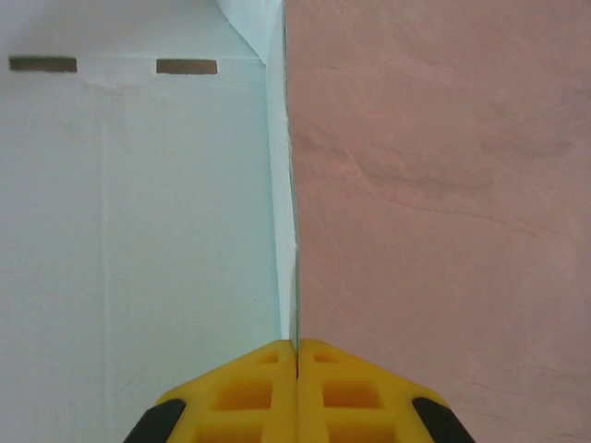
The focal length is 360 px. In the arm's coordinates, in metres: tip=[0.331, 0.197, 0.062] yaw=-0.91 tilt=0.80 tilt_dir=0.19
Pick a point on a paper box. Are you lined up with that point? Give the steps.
Paper box: at (149, 230)
Where the gripper would land if it went straight down: (240, 344)
Error right in the image: about -0.036 m
Error up in the image: about 0.040 m
Image right, in the arm's axes = (cos(yaw), sin(yaw)) = (cos(-0.91), sin(-0.91)) = (0.614, -0.790)
Image up, in the arm's axes = (-sin(yaw), cos(yaw)) = (0.790, 0.614)
Move = error right * image right + error up * image up = -0.036 * (0.614, -0.790) + 0.040 * (0.790, 0.614) = (0.009, 0.053) m
Goal = tip + move = (0.331, 0.197) + (0.009, 0.053) = (0.340, 0.250) m
Distance to move = sqrt(0.009^2 + 0.053^2) = 0.054 m
Lined up (within 0.02 m)? 0.054 >= 0.02, so no
